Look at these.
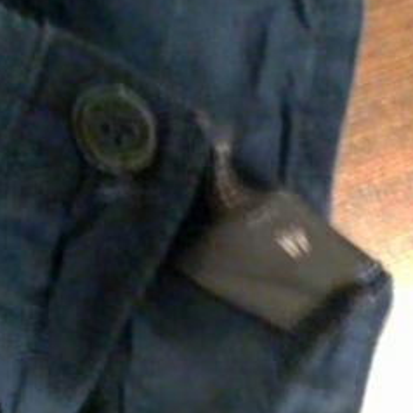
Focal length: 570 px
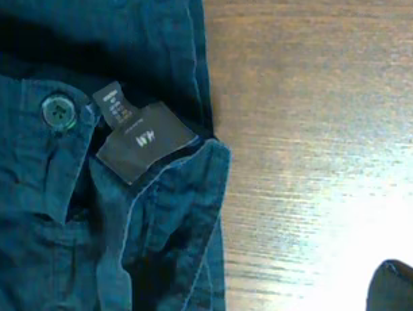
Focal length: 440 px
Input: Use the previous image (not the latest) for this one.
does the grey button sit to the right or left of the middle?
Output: left
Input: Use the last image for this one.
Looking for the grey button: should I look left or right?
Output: left
